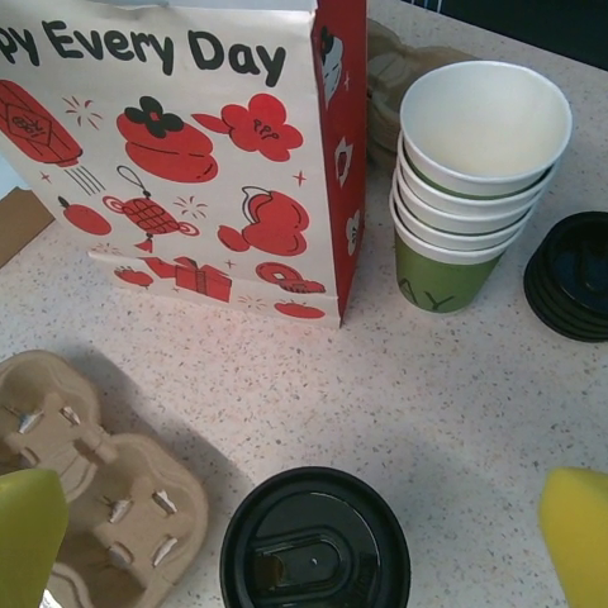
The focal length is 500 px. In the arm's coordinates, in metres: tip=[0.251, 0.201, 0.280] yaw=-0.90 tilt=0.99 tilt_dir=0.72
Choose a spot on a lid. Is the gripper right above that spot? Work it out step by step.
Lid: at (312, 538)
Where the gripper would land: (329, 553)
Gap right in the image: about -0.008 m
Gap up in the image: about 0.006 m
Image right, in the arm's axes = (cos(yaw), sin(yaw)) = (cos(-0.90), sin(-0.90)) = (0.622, -0.783)
Image up, in the arm's axes = (-sin(yaw), cos(yaw)) = (0.783, 0.622)
Move = gap right * image right + gap up * image up = -0.008 * (0.622, -0.783) + 0.006 * (0.783, 0.622) = (0.000, 0.010) m
Target = tip + move = (0.251, 0.201) + (0.000, 0.010) = (0.251, 0.211) m
Length of the move = sqrt(0.000^2 + 0.010^2) = 0.010 m
Lined up (within 0.02 m)? 0.010 < 0.02, so yes
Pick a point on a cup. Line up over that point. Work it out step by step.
Cup: at (487, 126)
Where the gripper would land: (329, 553)
Gap right in the image: about 0.107 m
Gap up in the image: about 0.228 m
Image right, in the arm's axes = (cos(yaw), sin(yaw)) = (cos(-0.90), sin(-0.90)) = (0.622, -0.783)
Image up, in the arm's axes = (-sin(yaw), cos(yaw)) = (0.783, 0.622)
Move = gap right * image right + gap up * image up = 0.107 * (0.622, -0.783) + 0.228 * (0.783, 0.622) = (0.245, 0.058) m
Target = tip + move = (0.251, 0.201) + (0.245, 0.058) = (0.496, 0.259) m
Length of the move = sqrt(0.245^2 + 0.058^2) = 0.252 m
Lined up to begin with (within 0.02 m)? 0.252 >= 0.02, so no
